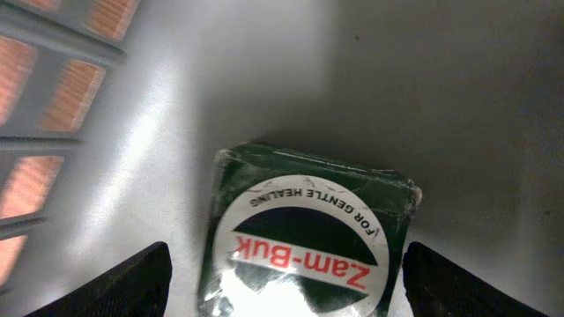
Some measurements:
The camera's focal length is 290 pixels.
- TCP vertical move in camera frame for the green box seen at <312, 212>: Up.
